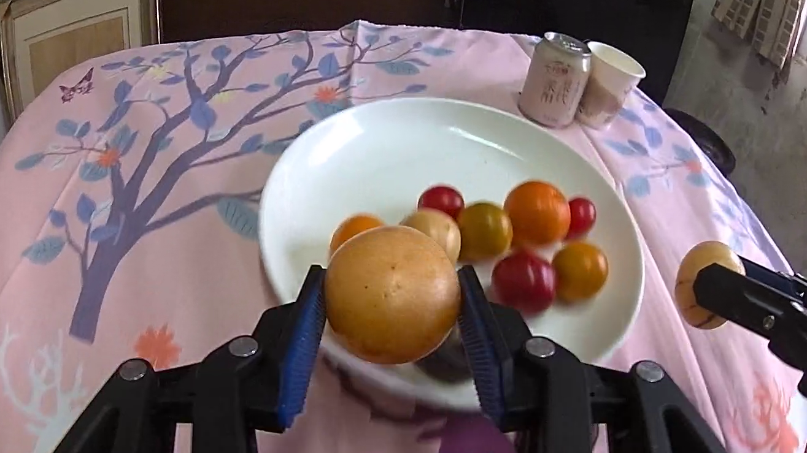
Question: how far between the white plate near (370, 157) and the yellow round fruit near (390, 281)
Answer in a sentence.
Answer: distance from the white plate near (370, 157) to the yellow round fruit near (390, 281) is roughly 19.8 centimeters

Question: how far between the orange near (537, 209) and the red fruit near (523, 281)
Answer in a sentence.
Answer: distance from the orange near (537, 209) to the red fruit near (523, 281) is roughly 5.7 centimeters

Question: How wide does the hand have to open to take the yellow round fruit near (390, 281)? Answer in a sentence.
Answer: The breadth of the yellow round fruit near (390, 281) is about 3.9 centimeters.

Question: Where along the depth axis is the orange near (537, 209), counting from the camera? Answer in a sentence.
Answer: From the viewpoint of this photo, the orange near (537, 209) is 22.6 centimeters away.

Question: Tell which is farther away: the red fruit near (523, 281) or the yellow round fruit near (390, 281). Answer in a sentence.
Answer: Of the red fruit near (523, 281) and the yellow round fruit near (390, 281), the more distant from the viewpoint is the red fruit.

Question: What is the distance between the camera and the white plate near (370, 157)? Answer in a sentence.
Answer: Along the camera's viewing axis, the white plate near (370, 157) is 29.2 centimeters out.

